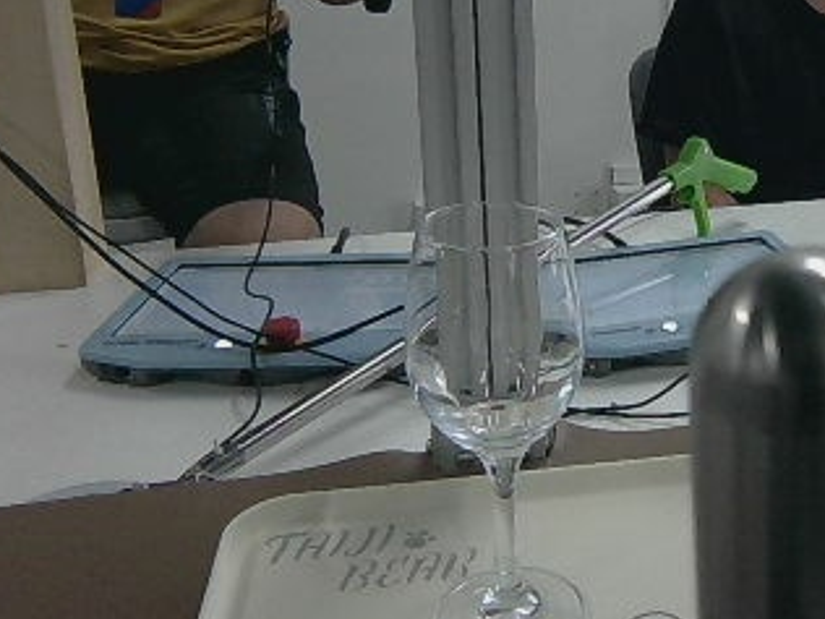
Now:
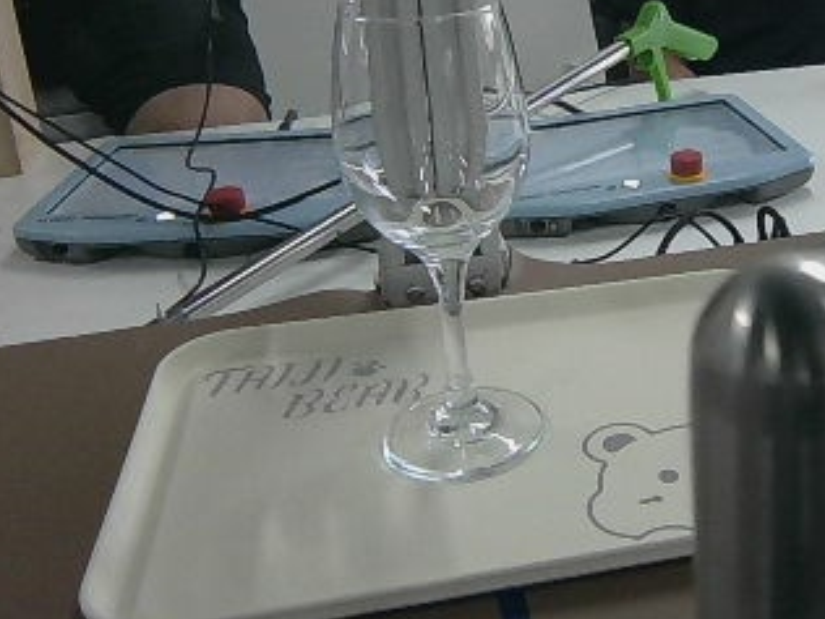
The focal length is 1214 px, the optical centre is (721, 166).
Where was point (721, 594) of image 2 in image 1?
on the gripper
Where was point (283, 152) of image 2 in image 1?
[337, 277]
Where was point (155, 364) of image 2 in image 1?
[222, 527]
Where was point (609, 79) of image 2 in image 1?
[652, 208]
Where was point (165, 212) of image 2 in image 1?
[223, 340]
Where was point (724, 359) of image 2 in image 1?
on the gripper
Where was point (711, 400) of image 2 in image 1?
on the gripper
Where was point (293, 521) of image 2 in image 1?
out of view
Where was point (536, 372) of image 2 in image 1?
[577, 550]
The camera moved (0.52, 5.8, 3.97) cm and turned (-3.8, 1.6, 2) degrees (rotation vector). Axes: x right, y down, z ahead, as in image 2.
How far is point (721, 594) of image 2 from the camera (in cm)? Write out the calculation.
Same point in image 1: it moves with the camera, so can't triangulate
Depth ≈ 11.5 cm
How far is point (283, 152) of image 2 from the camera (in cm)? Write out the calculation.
Same point in image 1: (337, 277)
Lens distortion: small
Corrected for the turn = (337, 277) rotated by (3.8, -1.6, -2) degrees = (304, 211)
Parallax in y = 211 - 152 = 59 px
Pixels from centre = 211 - 166 = 45 px
Depth = (focal length × move down - pixels from centre × move ahead) / parallax = (1214 × 5.8 - 45 × 3.97) / 59 = (7041.2 - 178.65) / 59 = 6862.55 / 59 = 116.3 cm
